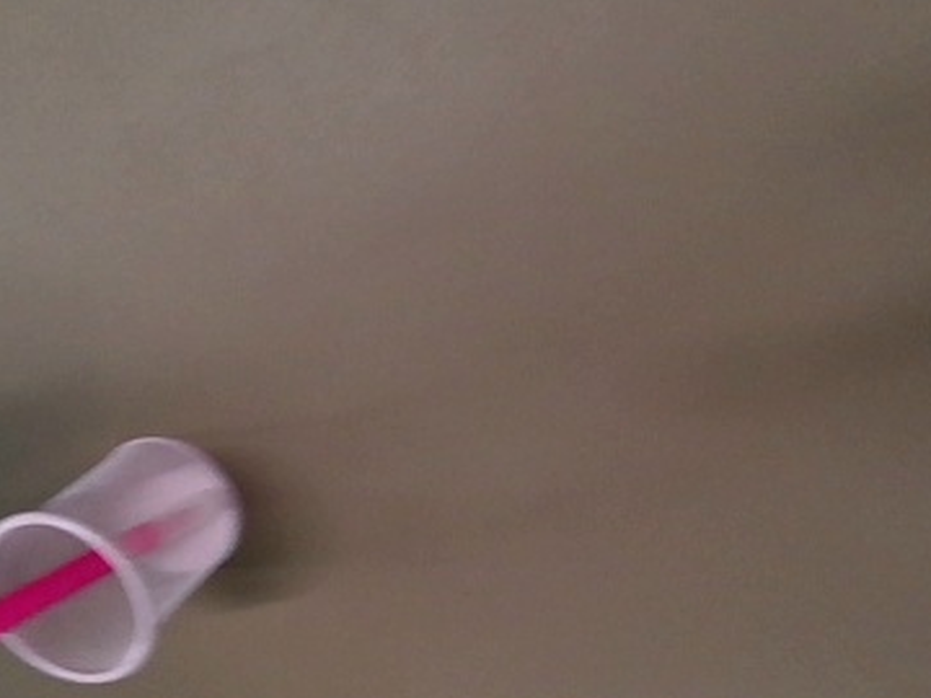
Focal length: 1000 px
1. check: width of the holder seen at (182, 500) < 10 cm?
yes
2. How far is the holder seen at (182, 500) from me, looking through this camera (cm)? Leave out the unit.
49.5
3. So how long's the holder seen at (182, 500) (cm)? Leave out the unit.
13.0
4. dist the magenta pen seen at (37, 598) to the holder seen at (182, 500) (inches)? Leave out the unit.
3.1
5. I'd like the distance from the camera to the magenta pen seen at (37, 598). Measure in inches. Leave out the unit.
18.4
